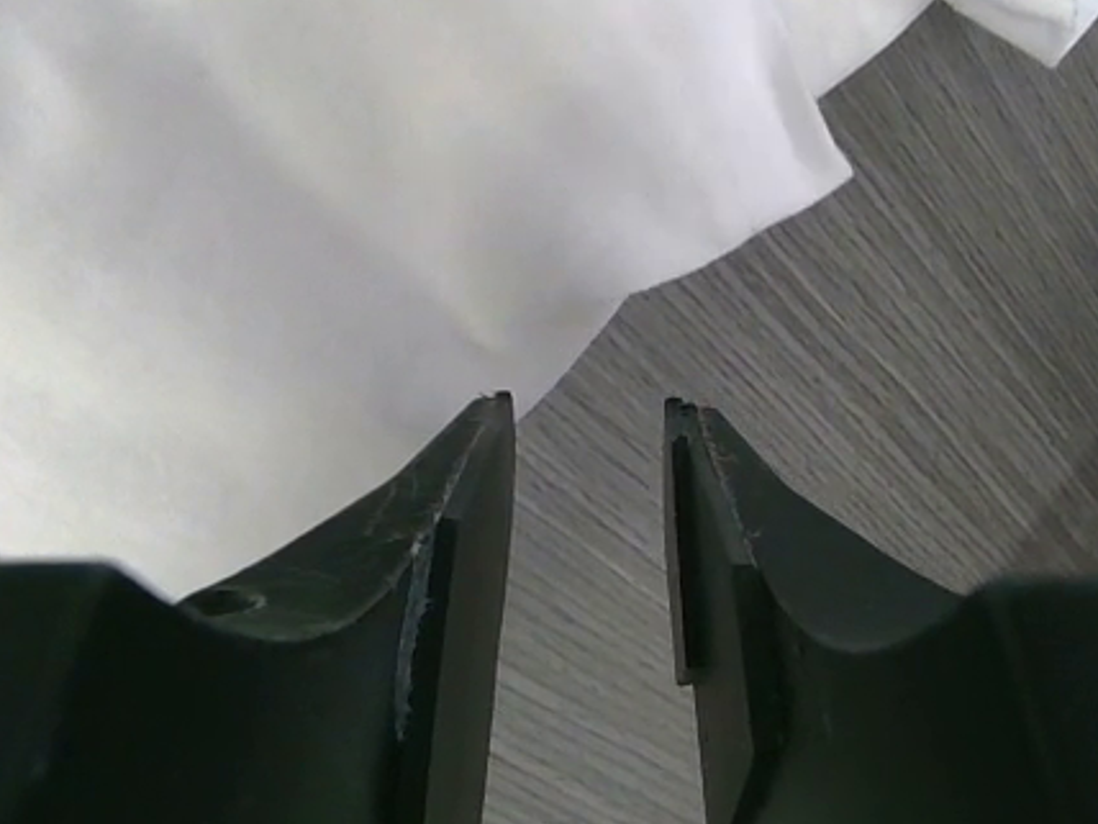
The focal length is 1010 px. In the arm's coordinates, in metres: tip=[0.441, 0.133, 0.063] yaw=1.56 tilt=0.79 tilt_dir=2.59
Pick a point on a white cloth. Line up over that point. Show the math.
White cloth: at (275, 60)
Spot straight below the gripper: (495, 366)
Error right in the image ~ -0.037 m
Error up in the image ~ 0.054 m
Image right, in the arm's axes = (cos(yaw), sin(yaw)) = (cos(1.56), sin(1.56)) = (0.011, 1.000)
Image up, in the arm's axes = (-sin(yaw), cos(yaw)) = (-1.000, 0.011)
Move = error right * image right + error up * image up = -0.037 * (0.011, 1.000) + 0.054 * (-1.000, 0.011) = (-0.054, -0.036) m
Goal = tip + move = (0.441, 0.133) + (-0.054, -0.036) = (0.387, 0.097) m
Length of the move = sqrt((-0.054)**2 + (-0.036)**2) = 0.065 m
Lined up before moving (within 0.02 m)? 0.065 >= 0.02, so no
